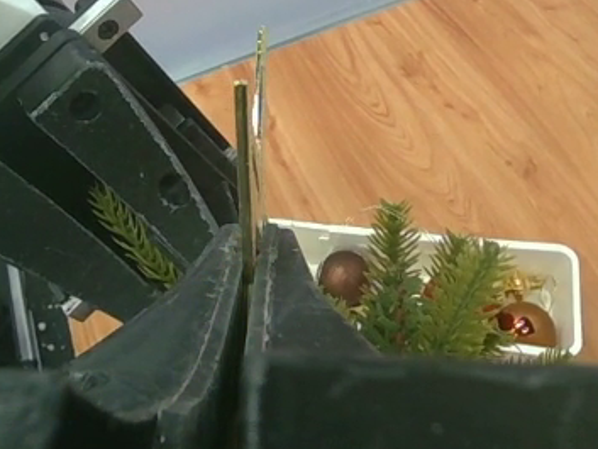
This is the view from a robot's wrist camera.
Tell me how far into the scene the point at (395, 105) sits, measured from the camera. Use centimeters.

The estimated depth of the point at (395, 105) from the camera is 78.8 centimeters.

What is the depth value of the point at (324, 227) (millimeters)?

The depth of the point at (324, 227) is 635 millimeters.

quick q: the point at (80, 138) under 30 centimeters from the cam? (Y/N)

Y

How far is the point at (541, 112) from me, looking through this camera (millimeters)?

Relative to the camera, the point at (541, 112) sits at a depth of 757 millimeters.

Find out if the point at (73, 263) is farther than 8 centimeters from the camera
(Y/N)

Y

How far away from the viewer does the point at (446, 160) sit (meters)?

The point at (446, 160) is at a depth of 0.737 meters.

